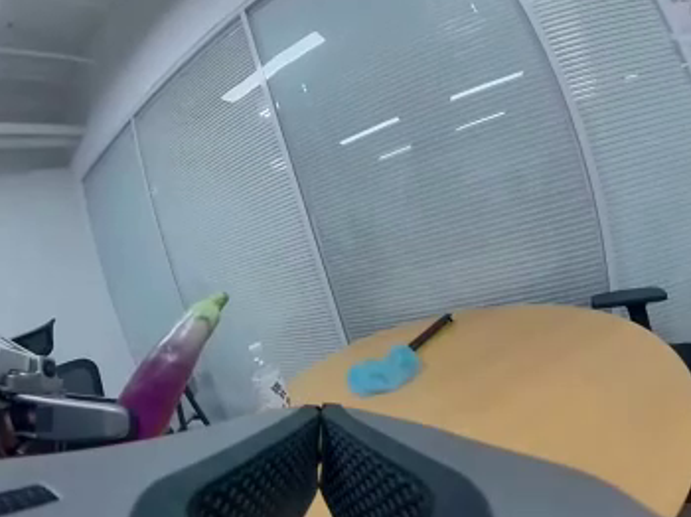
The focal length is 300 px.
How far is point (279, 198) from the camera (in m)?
1.380
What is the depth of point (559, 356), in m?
0.563
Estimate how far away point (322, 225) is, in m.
1.308
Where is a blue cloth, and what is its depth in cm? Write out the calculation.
Position in the image: (395, 369)
Endpoints: (351, 386), (418, 358)
Apparent span = sqrt((418 - 351)^2 + (386 - 358)^2) = 73 px
Real span: about 19.2 cm
Depth = focal length * real span / apparent span = 300 * 19.2 / 73 = 78.9 cm
